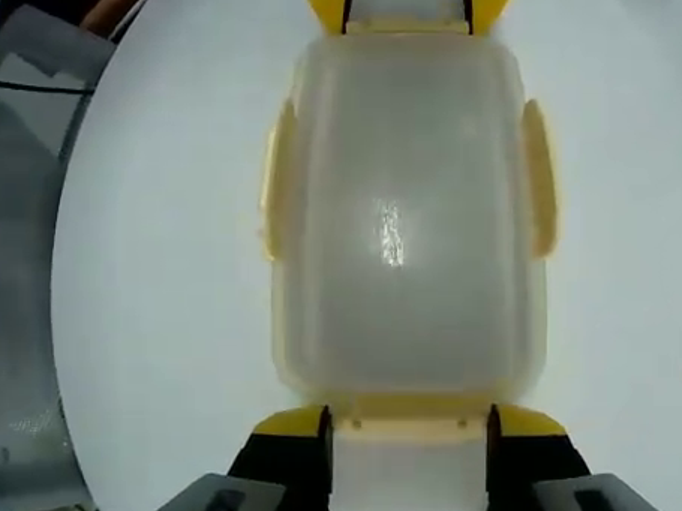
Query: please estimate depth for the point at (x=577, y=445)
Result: Roughly 9.7 centimetres.
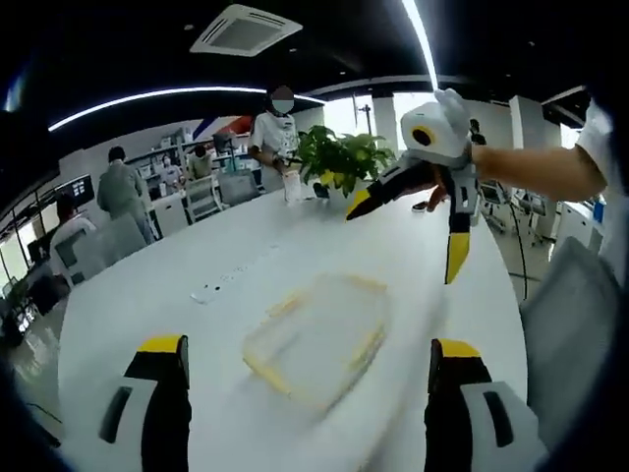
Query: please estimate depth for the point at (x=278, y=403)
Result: Roughly 18.9 centimetres.
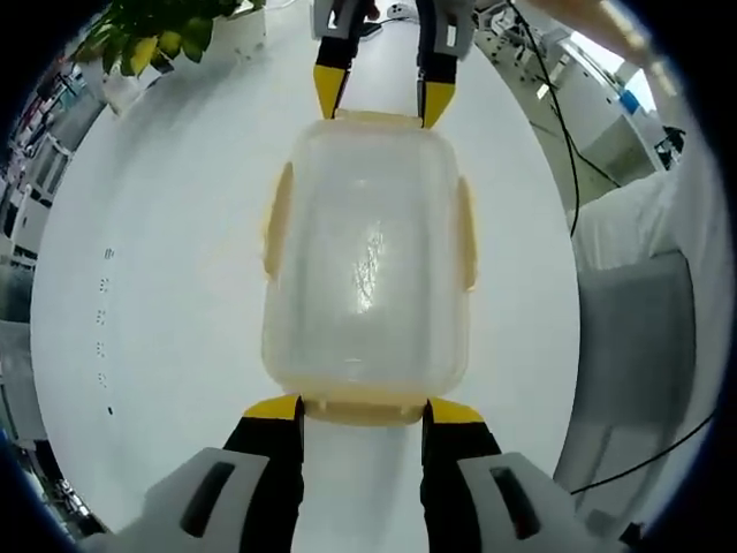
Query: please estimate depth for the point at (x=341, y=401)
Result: Roughly 10.5 centimetres.
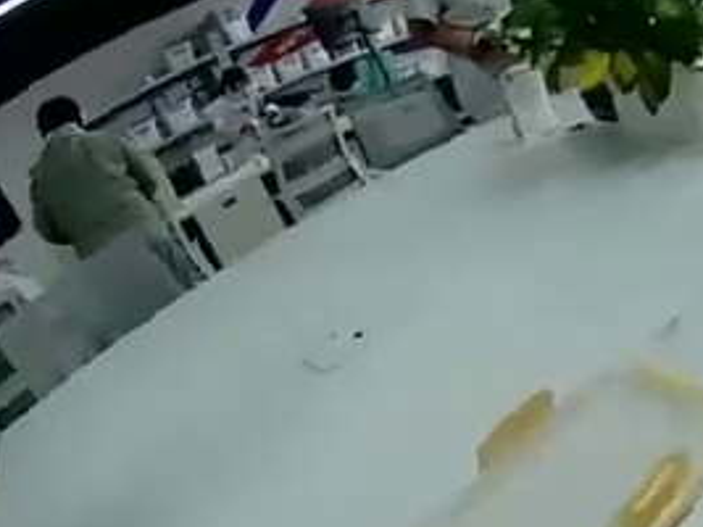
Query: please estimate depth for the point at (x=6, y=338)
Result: Roughly 117.1 centimetres.
